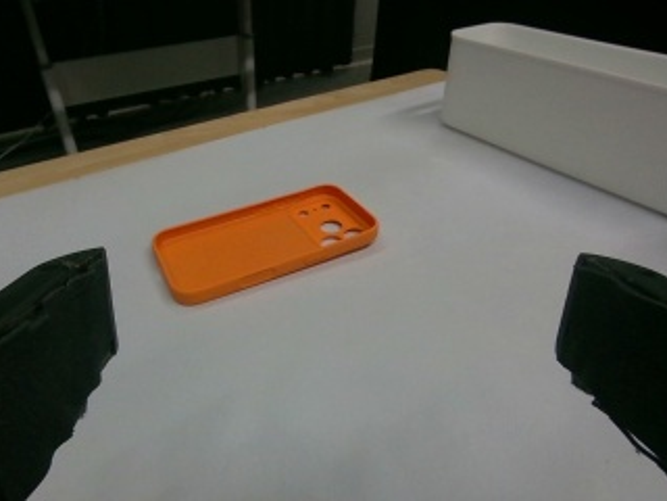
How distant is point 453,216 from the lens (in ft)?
1.209

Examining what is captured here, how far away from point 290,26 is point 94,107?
3.600 ft

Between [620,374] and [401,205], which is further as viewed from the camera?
[401,205]

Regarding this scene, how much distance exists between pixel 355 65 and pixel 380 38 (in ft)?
4.350

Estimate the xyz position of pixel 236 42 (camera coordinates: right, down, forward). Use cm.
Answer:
(-39.2, -83.7, 178.6)

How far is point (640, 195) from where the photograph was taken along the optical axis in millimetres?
393

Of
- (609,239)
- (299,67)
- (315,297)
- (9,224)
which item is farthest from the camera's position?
(299,67)

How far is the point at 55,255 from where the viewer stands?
0.294m

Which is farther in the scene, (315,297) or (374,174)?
(374,174)

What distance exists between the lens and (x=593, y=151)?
1.328 ft

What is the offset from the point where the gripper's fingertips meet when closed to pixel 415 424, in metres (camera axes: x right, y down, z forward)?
(0.039, 0.076, 0.106)

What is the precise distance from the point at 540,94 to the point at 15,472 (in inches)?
17.98

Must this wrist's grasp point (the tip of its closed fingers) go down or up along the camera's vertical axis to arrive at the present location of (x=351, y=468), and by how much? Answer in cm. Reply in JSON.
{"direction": "down", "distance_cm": 8.9}

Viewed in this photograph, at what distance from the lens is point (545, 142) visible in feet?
1.423

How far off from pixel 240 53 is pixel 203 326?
5.850ft

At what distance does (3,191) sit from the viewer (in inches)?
15.31

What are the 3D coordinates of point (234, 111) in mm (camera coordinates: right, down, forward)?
(-472, -659, 2110)

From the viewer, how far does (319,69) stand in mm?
2661

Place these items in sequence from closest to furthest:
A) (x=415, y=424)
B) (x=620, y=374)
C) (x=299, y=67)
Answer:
(x=620, y=374) → (x=415, y=424) → (x=299, y=67)

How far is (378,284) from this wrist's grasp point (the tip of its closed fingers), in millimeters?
187

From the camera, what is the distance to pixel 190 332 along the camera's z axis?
252mm

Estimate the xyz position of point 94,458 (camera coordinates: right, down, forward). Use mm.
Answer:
(-105, 92, 189)

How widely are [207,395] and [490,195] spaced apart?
11.45 inches

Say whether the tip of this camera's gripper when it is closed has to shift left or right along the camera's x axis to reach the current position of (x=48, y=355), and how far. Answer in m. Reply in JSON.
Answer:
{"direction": "left", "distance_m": 0.043}

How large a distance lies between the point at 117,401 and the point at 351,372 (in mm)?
118

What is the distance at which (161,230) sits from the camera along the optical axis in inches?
12.86
